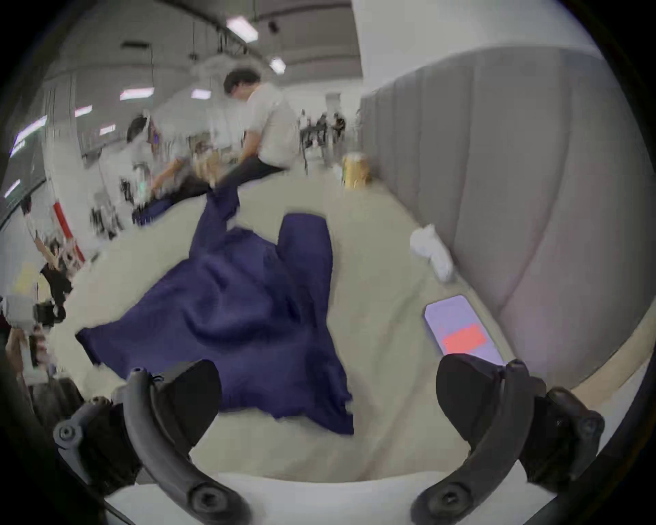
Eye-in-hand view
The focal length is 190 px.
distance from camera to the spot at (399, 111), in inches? That's 15.2 in.
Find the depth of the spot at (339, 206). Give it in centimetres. It's 57.1 cm away.
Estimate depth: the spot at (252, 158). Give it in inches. Estimated at 40.7 in.
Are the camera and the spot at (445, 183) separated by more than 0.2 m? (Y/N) Y
